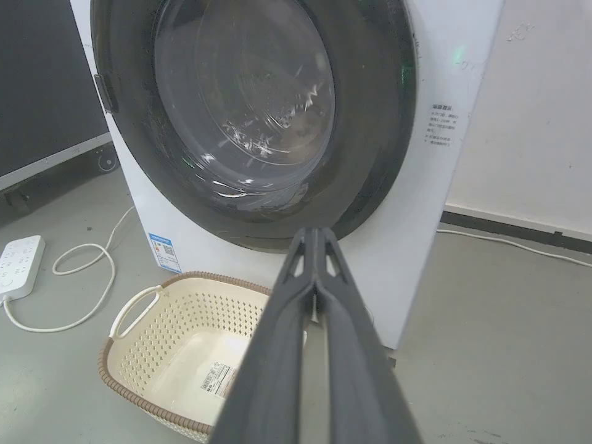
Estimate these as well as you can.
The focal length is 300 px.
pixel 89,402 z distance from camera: 55 centimeters
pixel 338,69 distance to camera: 33 centimeters
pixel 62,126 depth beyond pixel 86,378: 48 centimeters
